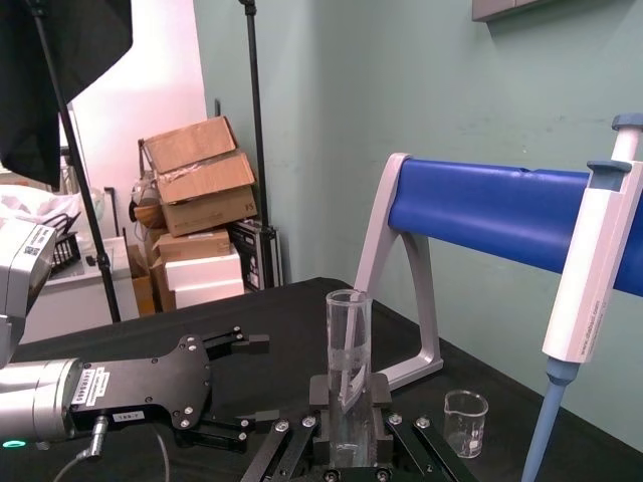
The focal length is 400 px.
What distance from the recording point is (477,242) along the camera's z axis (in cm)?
31.8

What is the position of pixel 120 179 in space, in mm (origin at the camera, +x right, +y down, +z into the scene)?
(-1225, -407, 2346)

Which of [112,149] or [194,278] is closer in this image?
[194,278]

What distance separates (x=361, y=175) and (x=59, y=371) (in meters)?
0.975

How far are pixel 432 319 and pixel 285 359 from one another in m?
0.208

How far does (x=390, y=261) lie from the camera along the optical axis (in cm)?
111.0

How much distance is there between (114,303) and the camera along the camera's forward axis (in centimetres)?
105.2

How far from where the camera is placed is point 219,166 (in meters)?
1.735

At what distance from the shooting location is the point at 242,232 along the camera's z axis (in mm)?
1818

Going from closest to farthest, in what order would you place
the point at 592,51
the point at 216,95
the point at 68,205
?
the point at 592,51 → the point at 68,205 → the point at 216,95

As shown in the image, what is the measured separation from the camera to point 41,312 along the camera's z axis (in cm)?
108.7

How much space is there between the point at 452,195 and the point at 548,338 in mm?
148

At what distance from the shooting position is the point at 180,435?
0.282 meters

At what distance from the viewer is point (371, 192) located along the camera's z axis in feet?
3.712

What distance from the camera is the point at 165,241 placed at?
171.7cm

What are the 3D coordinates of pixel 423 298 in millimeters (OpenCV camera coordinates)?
(117, 62, 473)

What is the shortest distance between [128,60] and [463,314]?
229.4cm

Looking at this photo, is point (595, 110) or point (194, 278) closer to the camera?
point (595, 110)

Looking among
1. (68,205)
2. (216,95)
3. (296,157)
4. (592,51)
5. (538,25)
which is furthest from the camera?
(216,95)

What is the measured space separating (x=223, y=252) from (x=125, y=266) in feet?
2.056

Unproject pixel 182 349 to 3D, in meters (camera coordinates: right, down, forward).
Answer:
(-0.120, 0.087, 0.332)

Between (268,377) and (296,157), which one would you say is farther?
(296,157)

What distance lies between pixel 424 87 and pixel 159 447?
33.30 inches
